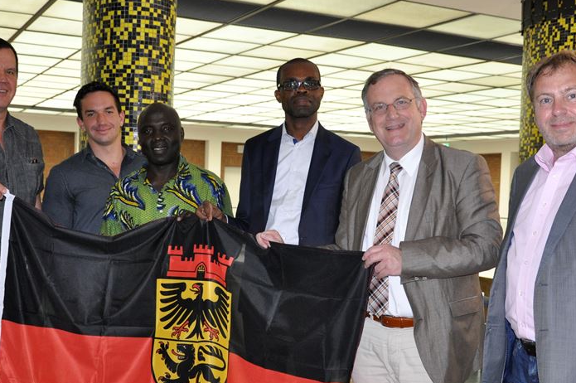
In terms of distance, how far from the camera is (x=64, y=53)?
32.1 ft

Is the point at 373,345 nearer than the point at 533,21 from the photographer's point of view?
Yes

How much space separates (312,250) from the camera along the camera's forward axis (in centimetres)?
256

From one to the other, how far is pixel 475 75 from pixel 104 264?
8.79 m

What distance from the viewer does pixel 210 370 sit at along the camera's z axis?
8.78 ft

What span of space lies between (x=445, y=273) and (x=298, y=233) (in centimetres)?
83

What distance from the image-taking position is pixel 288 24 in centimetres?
788

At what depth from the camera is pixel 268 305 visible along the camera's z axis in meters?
2.60

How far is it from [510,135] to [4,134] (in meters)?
18.1

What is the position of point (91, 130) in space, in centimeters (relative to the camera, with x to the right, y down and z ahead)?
(-92, -29, 335)

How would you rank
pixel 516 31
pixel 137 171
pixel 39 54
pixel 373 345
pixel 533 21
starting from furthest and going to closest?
pixel 39 54
pixel 516 31
pixel 533 21
pixel 137 171
pixel 373 345

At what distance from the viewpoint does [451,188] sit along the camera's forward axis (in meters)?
2.48

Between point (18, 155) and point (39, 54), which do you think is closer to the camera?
point (18, 155)

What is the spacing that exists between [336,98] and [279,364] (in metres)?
10.9

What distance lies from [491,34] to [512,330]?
21.5ft

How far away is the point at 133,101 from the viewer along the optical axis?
3980mm

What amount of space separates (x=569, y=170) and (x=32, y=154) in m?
2.25

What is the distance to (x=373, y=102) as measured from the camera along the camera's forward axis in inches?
101

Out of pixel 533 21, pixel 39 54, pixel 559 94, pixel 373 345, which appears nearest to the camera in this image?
pixel 559 94

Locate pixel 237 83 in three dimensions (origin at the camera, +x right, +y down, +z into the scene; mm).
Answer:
(-848, -1815, 11952)

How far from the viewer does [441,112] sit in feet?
48.6

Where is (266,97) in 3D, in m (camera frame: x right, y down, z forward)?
(-0.41, -1.79, 13.54)

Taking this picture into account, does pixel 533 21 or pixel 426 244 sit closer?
pixel 426 244
